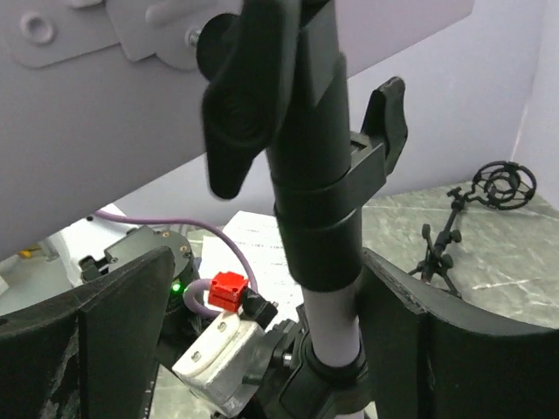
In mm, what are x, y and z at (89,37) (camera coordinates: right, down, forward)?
(-41, -37, 80)

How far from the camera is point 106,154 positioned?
0.304 feet

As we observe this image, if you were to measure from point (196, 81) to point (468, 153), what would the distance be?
2.692ft

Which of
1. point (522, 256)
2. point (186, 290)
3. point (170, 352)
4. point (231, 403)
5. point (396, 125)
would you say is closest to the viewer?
point (396, 125)

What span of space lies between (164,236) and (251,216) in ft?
1.745

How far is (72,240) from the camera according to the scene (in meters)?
0.322

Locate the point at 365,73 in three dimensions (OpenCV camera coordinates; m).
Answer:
(0.156, -0.246, 0.685)

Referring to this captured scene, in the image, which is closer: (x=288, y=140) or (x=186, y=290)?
(x=288, y=140)

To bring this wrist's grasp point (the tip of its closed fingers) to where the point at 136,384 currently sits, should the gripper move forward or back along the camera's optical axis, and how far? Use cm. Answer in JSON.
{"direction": "back", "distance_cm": 3.7}

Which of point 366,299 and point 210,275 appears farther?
point 210,275

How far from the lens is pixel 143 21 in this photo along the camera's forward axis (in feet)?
0.276

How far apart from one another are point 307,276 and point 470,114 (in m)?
0.764

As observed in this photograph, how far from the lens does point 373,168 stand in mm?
101

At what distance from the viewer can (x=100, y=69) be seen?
8.4cm

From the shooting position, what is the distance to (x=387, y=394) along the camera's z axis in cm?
10.5

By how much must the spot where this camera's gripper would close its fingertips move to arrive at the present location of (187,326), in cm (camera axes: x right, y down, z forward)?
(-6.0, 6.6, 12.3)

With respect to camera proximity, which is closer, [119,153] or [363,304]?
[119,153]

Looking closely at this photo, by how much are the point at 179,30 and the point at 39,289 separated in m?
0.816

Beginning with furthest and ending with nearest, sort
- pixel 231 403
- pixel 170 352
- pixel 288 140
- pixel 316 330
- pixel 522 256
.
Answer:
pixel 522 256, pixel 170 352, pixel 231 403, pixel 316 330, pixel 288 140

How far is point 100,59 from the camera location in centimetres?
8.3

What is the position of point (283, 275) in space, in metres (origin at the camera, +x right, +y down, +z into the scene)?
(0.007, 0.114, 0.661)

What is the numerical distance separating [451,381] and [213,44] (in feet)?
0.268

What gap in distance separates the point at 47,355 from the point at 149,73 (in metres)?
0.064

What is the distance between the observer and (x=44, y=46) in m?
0.077

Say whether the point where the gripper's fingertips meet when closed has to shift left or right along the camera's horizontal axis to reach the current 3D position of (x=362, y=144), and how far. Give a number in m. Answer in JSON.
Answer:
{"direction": "right", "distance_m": 0.029}

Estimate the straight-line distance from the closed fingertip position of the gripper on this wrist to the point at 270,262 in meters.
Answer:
0.549

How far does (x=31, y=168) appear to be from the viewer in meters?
0.084
